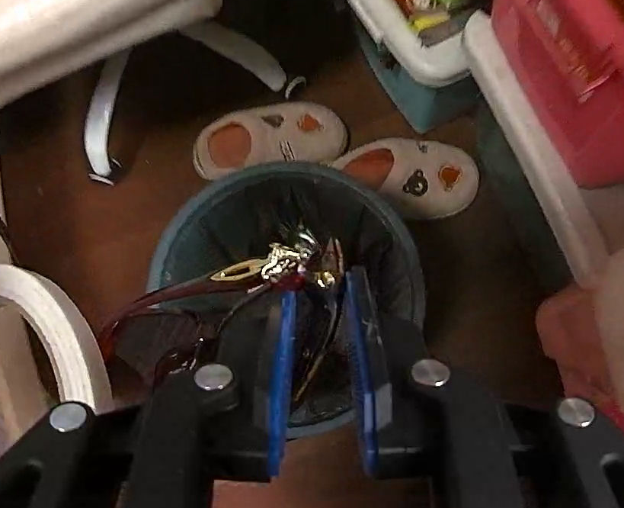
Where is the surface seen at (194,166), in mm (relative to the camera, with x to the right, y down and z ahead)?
(-208, -150, 803)

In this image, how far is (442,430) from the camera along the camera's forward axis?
2.79 inches

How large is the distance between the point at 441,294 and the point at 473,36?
16.21 inches

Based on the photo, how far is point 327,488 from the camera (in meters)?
0.70

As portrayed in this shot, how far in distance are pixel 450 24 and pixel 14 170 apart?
0.90 metres

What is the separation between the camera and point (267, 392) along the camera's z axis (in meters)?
0.08

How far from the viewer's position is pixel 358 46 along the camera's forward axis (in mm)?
815

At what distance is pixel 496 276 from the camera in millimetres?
713

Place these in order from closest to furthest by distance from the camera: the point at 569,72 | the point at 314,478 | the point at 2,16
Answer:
the point at 569,72 < the point at 2,16 < the point at 314,478

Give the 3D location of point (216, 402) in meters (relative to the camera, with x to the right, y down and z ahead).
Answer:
(-0.016, 0.026, 0.077)

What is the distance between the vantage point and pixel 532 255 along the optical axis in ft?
2.18

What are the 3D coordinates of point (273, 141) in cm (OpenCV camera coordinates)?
(-6.1, -17.7, 72.9)

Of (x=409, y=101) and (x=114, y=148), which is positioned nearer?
(x=409, y=101)

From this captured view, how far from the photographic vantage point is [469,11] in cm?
49.2

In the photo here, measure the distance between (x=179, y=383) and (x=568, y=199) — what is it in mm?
420

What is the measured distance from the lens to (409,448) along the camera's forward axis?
71mm

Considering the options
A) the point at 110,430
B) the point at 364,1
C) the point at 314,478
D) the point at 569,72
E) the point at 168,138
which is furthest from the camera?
the point at 168,138

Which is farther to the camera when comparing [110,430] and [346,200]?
[346,200]

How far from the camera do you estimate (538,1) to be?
0.27 m

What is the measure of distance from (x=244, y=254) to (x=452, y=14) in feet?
1.28

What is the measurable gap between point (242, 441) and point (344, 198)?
0.42 m

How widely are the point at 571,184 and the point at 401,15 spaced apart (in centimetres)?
29.1

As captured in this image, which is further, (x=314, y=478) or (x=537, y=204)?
(x=314, y=478)
